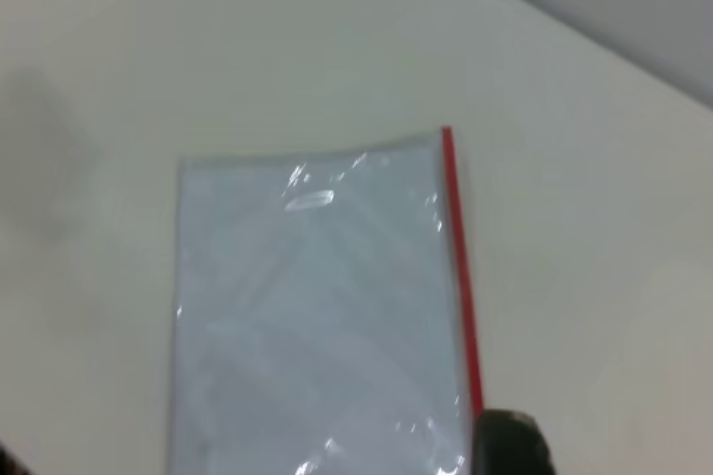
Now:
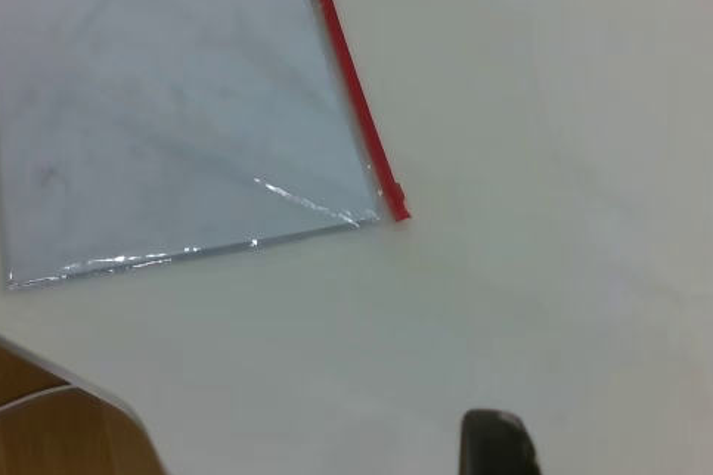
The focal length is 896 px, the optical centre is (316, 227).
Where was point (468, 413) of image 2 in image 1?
on the gripper
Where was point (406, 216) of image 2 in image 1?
out of view
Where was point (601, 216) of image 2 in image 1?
out of view
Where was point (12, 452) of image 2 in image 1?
hidden
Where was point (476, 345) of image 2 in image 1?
out of view
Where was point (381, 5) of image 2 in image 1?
[514, 306]
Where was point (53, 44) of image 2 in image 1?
[229, 315]
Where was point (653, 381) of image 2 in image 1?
out of view
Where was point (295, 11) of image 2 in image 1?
[435, 303]
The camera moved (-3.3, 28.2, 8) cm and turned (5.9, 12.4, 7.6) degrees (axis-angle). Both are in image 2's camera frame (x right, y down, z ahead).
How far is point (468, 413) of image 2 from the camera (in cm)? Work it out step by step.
Match in image 1: it moves with the camera, so can't triangulate
Depth ≈ 48.2 cm
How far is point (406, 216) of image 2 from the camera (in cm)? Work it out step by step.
Match in image 1: out of view, so can't triangulate
Depth ≈ 54.3 cm
